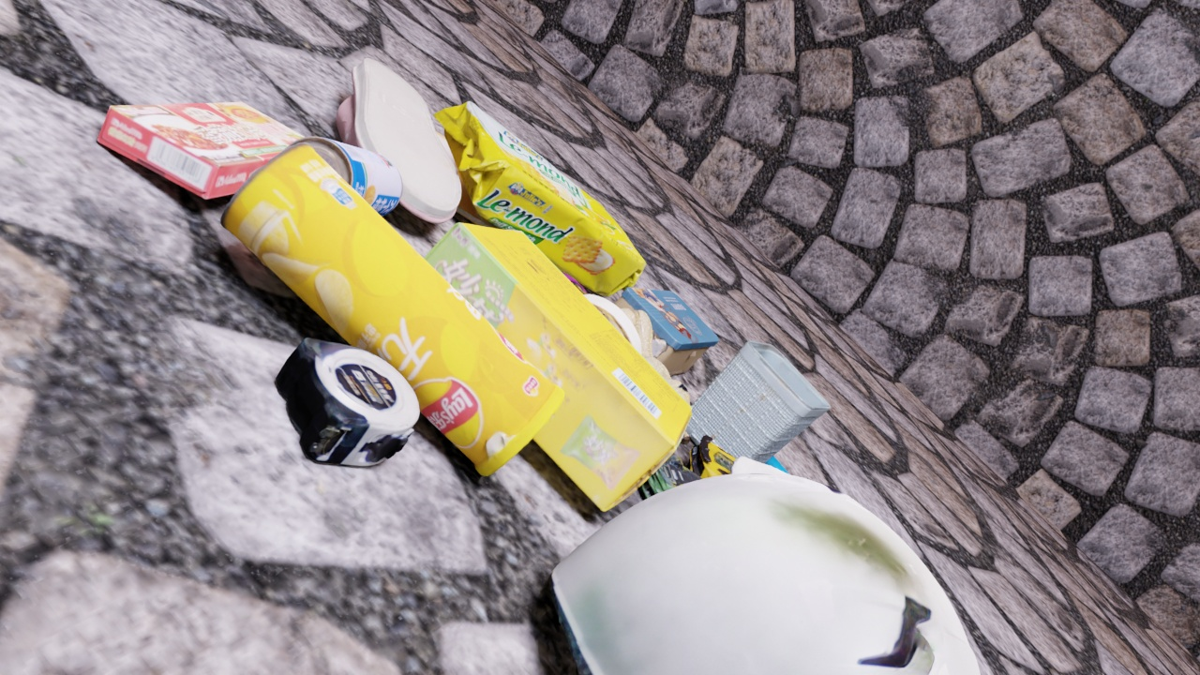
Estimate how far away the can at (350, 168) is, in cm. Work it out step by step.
Edges: (302, 138), (392, 211)
True span across the line of sight ≈ 8.6 cm
Apparent span = √((392 - 302)² + (211 - 138)²) = 116 px
Focal length ≈ 860 px
Depth = focal length × true span / apparent span = 860 × 8.6 / 116 = 63.8 cm
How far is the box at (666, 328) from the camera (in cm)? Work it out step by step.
Edges: (627, 288), (697, 360)
True span across the line of sight ≈ 11.1 cm
Apparent span = √((697 - 627)² + (360 - 288)²) = 100 px
Depth = focal length × true span / apparent span = 860 × 11.1 / 100 = 95.5 cm
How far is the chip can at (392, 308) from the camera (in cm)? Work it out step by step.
Edges: (253, 173), (531, 440)
True span across the line of sight ≈ 22.9 cm
Apparent span = √((531 - 253)² + (440 - 173)²) = 385 px
Depth = focal length × true span / apparent span = 860 × 22.9 / 385 = 51.2 cm
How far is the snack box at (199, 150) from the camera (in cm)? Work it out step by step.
Edges: (98, 141), (300, 135)
True span across the line of sight ≈ 13.6 cm
Apparent span = √((300 - 98)² + (141 - 135)²) = 202 px
Depth = focal length × true span / apparent span = 860 × 13.6 / 202 = 57.9 cm
